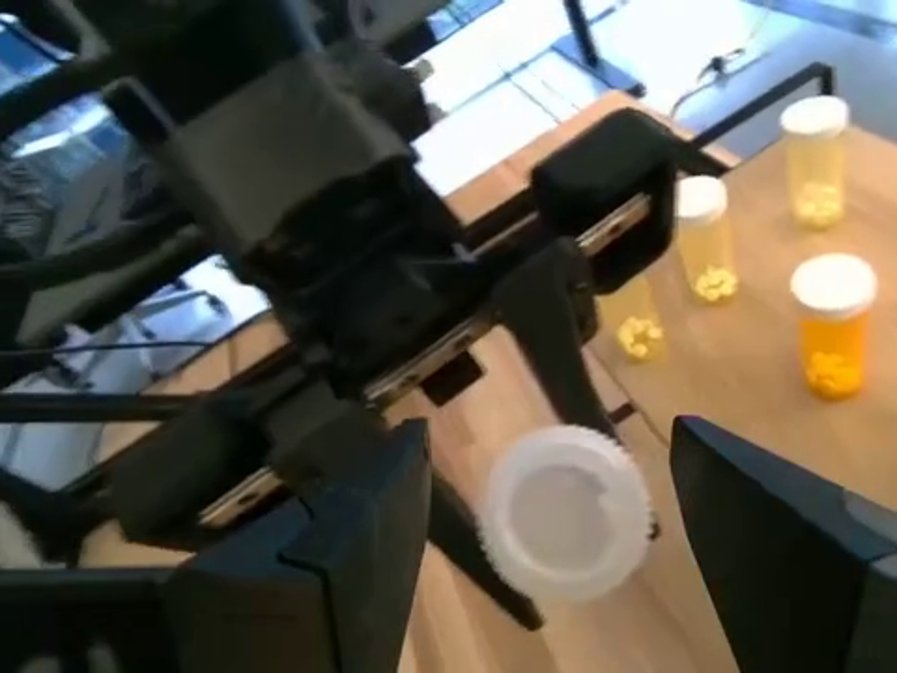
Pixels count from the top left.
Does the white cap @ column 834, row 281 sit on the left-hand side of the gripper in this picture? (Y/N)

N

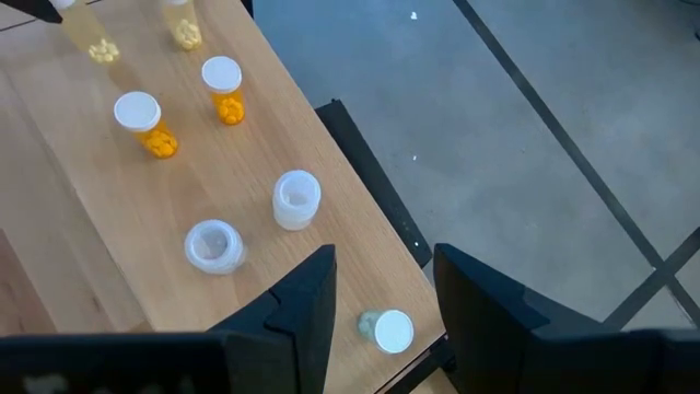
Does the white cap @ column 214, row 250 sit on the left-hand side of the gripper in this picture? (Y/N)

Y

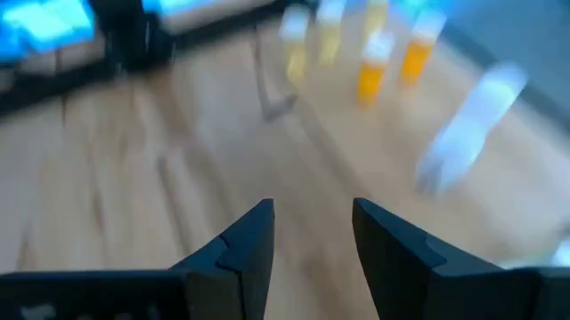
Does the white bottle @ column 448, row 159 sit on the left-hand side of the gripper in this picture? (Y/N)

N

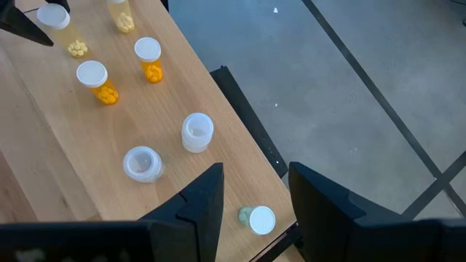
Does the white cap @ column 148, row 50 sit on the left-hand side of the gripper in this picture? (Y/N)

Y

